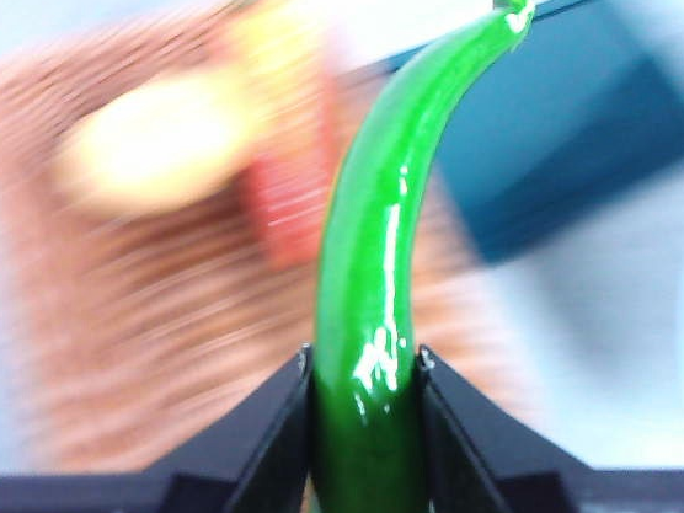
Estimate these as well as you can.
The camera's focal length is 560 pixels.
Query: dist the pepper @ (388, 265) to the surface at (608, 443)? [inches] Just the number.
Result: 10.7
Query: dist the surface at (97, 402) to the surface at (588, 165)? [inches] Just the number.
Result: 12.6
Query: dist the surface at (255, 127) to the surface at (470, 464)? [inches] Just the number.
Result: 9.5
Query: dist the surface at (479, 385) to the surface at (482, 224)? [inches] Just the number.
Result: 4.5
Query: Depth-wise, which is further back, the pepper @ (388, 265) or the surface at (608, 443)?
Result: surface at (608, 443)
Query: I want to know how far the surface at (97, 402) is from the camera. [inches] Just the number.
Result: 10.0
Query: What depth does the camera see the surface at (588, 165) at? [inches] Just the number.
Result: 14.5
Query: How much distance separates the camera from the surface at (470, 464)? [inches] Just the number.
Result: 3.4
